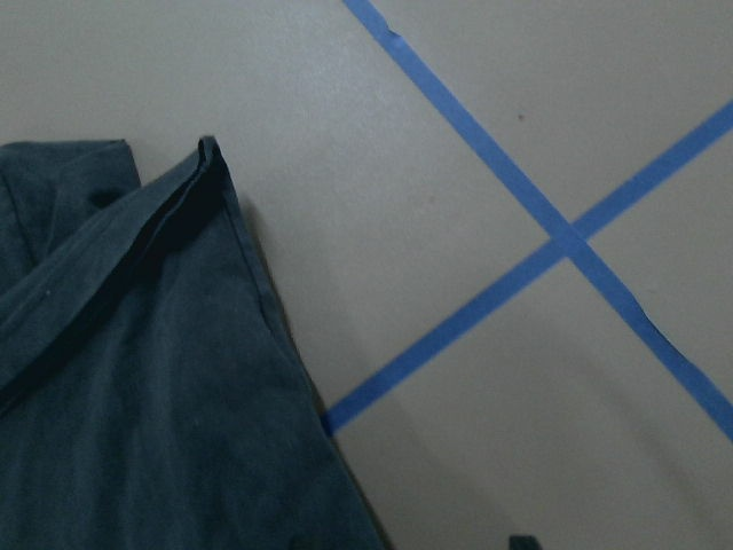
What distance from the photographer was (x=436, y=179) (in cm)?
24.4

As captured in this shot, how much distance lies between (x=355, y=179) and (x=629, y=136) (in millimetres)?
123

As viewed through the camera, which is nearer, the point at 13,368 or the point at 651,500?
the point at 651,500

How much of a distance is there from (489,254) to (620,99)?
9.1 cm

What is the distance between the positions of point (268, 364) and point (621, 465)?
148mm

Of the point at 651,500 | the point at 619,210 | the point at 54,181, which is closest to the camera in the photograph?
the point at 651,500

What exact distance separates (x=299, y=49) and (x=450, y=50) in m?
0.076

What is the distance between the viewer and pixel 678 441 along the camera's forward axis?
209mm

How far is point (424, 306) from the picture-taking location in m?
0.234

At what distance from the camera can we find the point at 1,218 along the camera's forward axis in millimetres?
262

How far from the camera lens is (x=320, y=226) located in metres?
0.249

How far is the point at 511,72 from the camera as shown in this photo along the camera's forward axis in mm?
247

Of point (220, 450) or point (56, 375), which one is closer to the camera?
point (220, 450)

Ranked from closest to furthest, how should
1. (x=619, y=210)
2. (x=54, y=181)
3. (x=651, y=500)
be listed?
(x=651, y=500) → (x=619, y=210) → (x=54, y=181)

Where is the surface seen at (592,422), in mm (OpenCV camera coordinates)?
(91, 60, 215)

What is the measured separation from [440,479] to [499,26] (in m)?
0.208

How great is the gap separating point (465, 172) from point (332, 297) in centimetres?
8.3

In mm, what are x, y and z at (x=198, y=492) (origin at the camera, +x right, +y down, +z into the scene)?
(-68, 88, 213)

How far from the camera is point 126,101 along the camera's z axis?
0.278 metres

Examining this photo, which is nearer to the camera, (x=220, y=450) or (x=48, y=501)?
(x=220, y=450)

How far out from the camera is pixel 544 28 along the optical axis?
248 mm

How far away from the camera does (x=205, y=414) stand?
0.709 ft

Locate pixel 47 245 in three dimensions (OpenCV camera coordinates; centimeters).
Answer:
(-15.2, -1.3, 25.1)
